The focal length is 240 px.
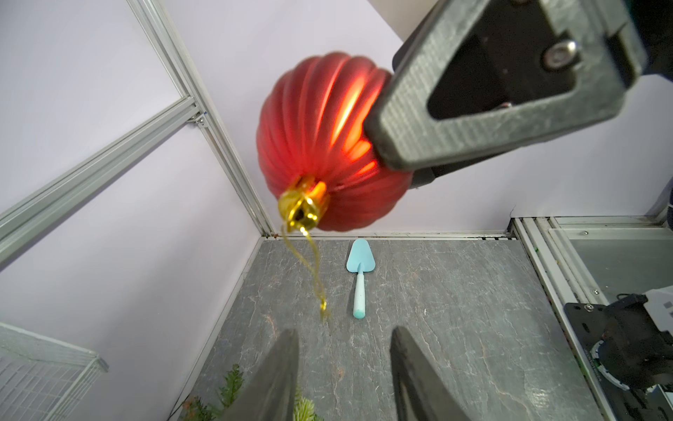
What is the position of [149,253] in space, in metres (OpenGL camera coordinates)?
(-0.359, -0.082, -0.445)

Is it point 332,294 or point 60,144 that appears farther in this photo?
point 332,294

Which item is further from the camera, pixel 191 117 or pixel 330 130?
pixel 191 117

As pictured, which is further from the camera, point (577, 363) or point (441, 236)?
point (441, 236)

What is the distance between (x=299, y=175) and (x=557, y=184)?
69.3 cm

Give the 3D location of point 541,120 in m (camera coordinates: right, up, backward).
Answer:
(0.052, 0.021, -0.060)

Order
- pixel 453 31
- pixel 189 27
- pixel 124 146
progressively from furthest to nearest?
pixel 189 27, pixel 124 146, pixel 453 31

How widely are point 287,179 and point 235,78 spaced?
0.56 meters

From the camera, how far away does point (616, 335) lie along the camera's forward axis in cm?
33.5

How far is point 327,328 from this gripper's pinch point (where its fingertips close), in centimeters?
46.2

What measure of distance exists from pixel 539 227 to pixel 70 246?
920mm

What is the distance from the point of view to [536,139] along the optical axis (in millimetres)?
64

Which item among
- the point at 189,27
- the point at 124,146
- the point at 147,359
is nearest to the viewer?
the point at 124,146

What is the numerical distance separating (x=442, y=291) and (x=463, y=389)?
16.8cm

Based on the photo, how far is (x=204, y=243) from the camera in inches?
22.37

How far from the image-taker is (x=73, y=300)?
0.34 m

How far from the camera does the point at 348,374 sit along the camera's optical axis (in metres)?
0.45

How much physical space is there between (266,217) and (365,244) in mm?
333

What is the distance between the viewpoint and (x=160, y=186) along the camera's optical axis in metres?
0.47

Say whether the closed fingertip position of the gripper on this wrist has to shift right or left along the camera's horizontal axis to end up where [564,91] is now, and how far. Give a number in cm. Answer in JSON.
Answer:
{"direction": "right", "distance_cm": 5.7}

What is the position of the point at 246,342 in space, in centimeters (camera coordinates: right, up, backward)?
(-20.7, -28.1, -52.6)

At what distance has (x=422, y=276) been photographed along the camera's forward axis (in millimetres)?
555

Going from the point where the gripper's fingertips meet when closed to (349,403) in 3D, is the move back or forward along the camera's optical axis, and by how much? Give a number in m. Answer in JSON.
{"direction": "forward", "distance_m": 0.318}

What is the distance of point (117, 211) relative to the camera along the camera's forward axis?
0.40 m

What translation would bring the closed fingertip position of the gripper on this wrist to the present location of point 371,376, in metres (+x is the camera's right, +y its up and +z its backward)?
(0.058, -0.241, -0.340)

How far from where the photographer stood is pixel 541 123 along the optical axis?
0.199 feet

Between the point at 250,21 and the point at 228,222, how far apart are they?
1.450 ft
